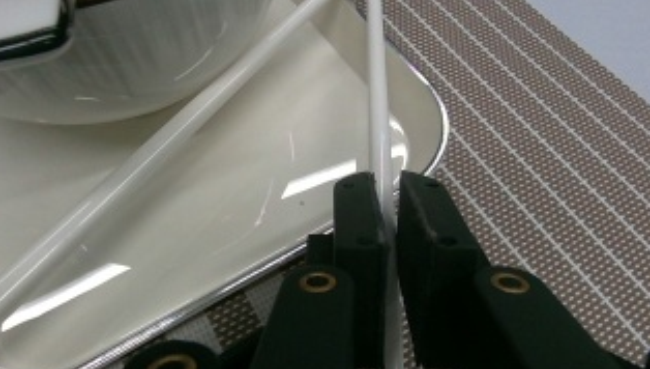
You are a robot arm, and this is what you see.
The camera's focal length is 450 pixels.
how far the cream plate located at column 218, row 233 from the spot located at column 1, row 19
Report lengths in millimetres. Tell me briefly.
roughly 81 millimetres
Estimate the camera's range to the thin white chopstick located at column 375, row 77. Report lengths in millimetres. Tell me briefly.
Approximately 142 millimetres.
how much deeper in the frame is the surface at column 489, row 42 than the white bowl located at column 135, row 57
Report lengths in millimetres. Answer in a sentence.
I'd say 81 millimetres.
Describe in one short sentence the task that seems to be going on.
The gripper seems to be picking up or placing a thin white stick at a cream tray.
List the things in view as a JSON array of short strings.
["black gripper jaws", "two thin white sticks", "cream tray with a shiny rim", "whitish bowl", "brown woven placemat with pale stripes", "dark object with a shiny edge", "pale surface"]
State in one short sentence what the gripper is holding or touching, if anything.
A thin white stick is between the gripper's jaws.
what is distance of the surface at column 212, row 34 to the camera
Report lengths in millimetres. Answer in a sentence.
I'd estimate 109 millimetres.
